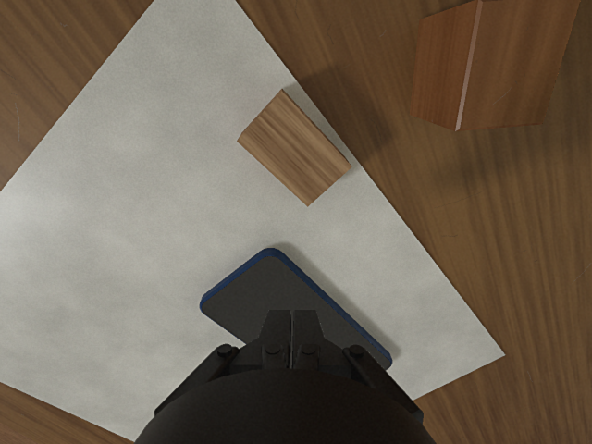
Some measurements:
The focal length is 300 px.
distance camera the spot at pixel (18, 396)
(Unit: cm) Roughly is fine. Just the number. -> 25
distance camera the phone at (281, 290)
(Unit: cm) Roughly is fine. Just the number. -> 19
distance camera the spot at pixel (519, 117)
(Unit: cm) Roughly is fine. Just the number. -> 11
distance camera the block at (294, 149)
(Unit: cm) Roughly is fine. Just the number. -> 14
